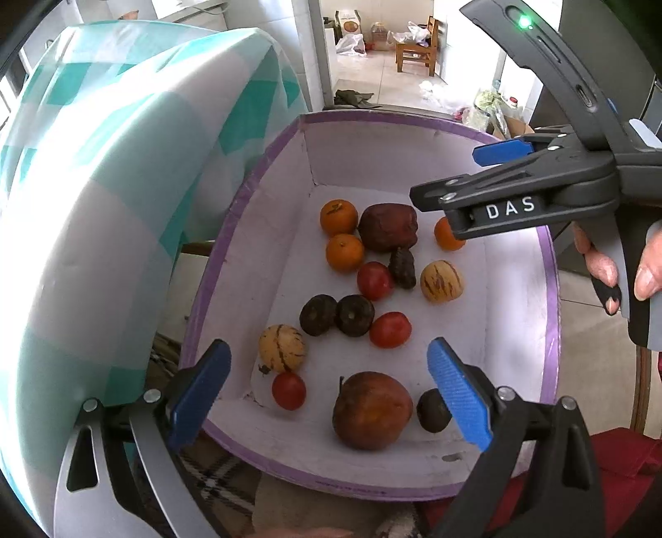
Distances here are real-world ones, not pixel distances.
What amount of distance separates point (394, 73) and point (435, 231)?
1.926 metres

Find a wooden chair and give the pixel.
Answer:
[418, 49]

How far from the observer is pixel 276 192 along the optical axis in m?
0.249

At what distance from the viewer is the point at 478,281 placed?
0.259 m

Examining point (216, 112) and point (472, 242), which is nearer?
point (216, 112)

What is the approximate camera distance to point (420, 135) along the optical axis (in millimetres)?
245

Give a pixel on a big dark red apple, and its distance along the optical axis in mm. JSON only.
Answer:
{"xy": [388, 228], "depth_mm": 250}

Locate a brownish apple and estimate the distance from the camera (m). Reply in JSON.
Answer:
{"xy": [372, 409], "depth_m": 0.172}

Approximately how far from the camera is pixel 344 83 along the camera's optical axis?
1.396 m

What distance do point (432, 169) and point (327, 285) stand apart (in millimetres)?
190

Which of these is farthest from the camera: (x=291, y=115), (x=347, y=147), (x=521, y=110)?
(x=521, y=110)

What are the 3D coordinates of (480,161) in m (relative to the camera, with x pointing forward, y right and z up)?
(0.181, 0.132, 0.097)

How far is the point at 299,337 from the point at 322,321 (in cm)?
2.6

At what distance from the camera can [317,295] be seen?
0.828 ft

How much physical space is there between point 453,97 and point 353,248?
1655 mm

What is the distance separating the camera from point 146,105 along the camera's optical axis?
72 mm

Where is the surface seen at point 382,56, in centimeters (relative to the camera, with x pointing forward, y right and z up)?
(168.2, 47.5, 197.4)

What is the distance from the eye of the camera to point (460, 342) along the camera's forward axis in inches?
9.23

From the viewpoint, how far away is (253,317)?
0.238m

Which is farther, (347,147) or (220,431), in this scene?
(347,147)
